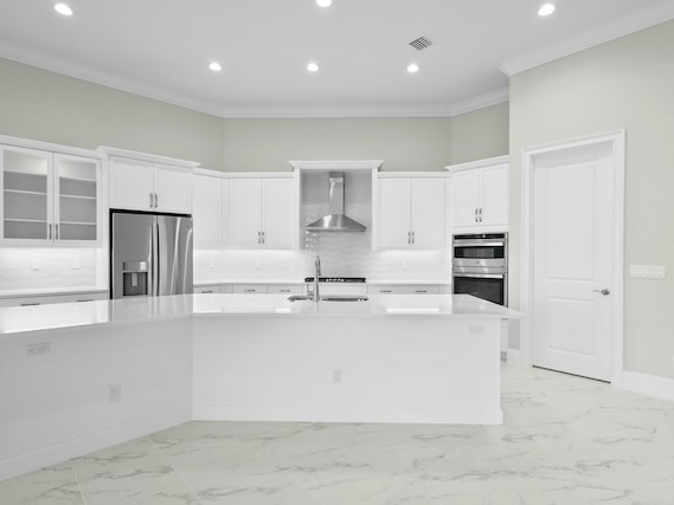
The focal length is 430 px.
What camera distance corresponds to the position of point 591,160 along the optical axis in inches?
170

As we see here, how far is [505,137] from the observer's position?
564 cm

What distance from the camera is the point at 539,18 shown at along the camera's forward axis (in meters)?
3.98

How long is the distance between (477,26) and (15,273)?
5400 millimetres

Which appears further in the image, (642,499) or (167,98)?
(167,98)

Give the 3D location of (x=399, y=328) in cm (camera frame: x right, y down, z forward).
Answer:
(47, 56, 316)

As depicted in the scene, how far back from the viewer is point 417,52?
4655 mm

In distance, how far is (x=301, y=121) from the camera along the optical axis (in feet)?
21.2

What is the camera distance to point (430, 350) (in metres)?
3.15

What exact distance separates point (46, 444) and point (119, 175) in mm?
3217

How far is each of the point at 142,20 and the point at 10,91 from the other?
1821mm

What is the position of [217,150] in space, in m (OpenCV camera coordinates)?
(-1.82, -1.55, 6.47)

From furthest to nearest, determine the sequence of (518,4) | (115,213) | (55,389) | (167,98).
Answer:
(167,98), (115,213), (518,4), (55,389)

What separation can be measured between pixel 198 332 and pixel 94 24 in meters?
3.23

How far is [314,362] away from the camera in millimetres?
3192

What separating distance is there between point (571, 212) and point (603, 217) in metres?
0.32

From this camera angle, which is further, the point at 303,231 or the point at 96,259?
the point at 303,231

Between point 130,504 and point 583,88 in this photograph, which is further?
point 583,88

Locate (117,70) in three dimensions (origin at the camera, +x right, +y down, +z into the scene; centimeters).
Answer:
(-265, -221, 515)

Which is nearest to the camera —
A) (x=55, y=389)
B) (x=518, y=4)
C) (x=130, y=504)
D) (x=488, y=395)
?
(x=130, y=504)

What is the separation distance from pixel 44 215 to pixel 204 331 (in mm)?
2578

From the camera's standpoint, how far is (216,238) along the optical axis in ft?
19.7

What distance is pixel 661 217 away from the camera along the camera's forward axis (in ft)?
12.3
